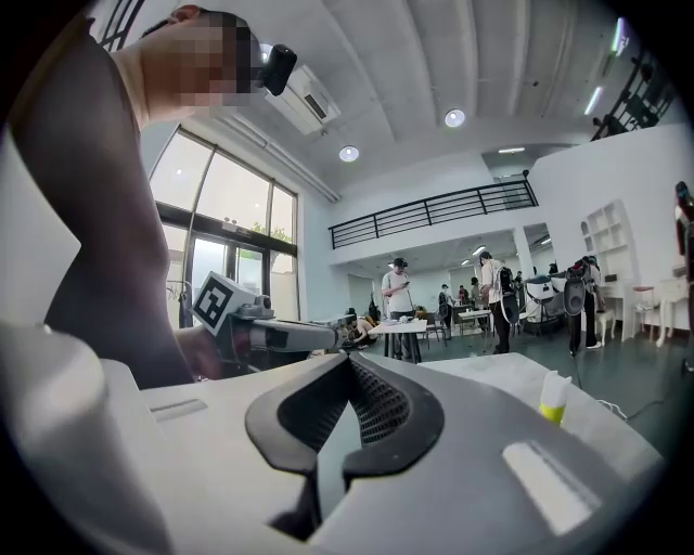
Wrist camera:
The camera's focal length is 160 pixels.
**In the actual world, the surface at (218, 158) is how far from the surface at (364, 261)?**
around 4.748 m

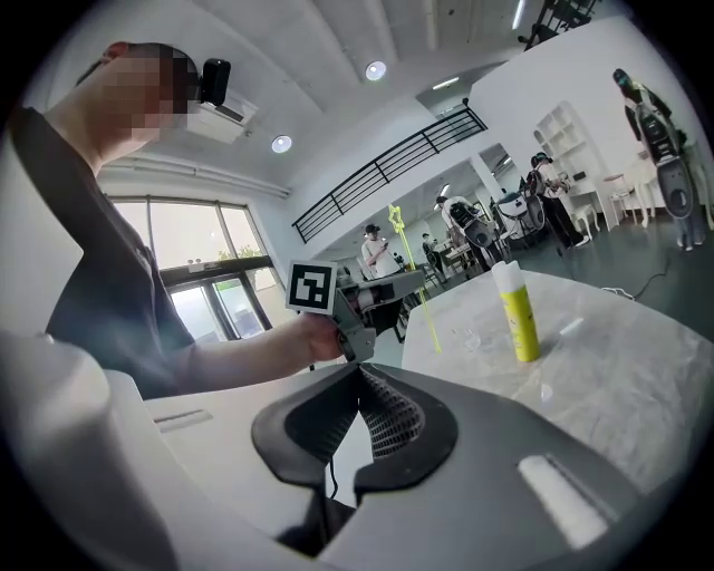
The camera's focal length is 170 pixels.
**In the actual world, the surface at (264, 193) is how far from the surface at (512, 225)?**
around 6.192 m

